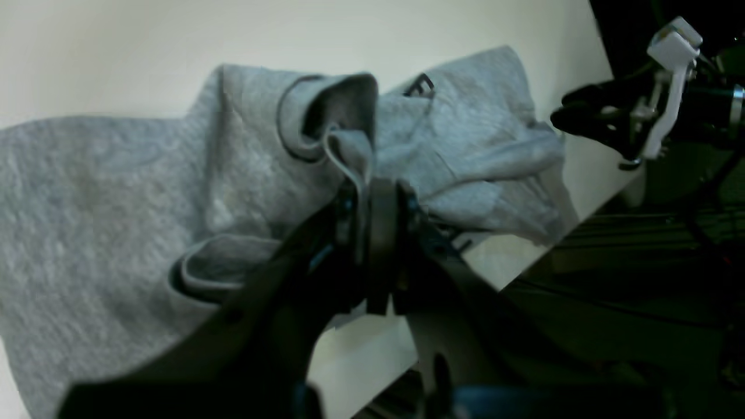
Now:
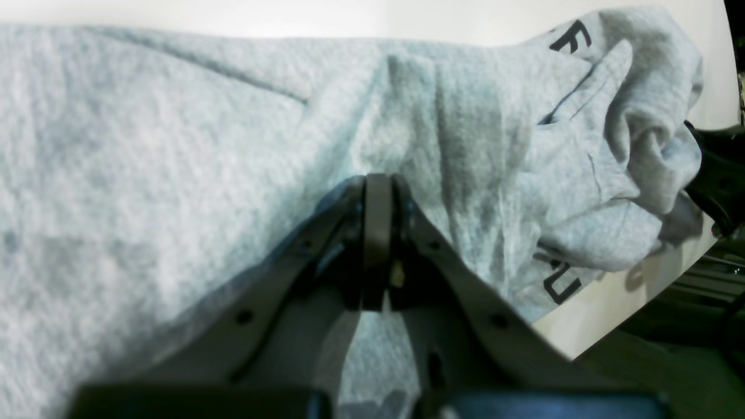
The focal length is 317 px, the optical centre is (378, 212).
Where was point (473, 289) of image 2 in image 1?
on the gripper
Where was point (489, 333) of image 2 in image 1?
on the gripper
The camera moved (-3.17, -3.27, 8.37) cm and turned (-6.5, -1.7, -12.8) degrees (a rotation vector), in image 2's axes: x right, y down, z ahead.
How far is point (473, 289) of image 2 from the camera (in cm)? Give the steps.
Same point in image 1: it moves with the camera, so can't triangulate
Depth ≈ 7.1 cm
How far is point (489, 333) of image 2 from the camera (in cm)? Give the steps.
Same point in image 1: it moves with the camera, so can't triangulate
Depth ≈ 6.0 cm
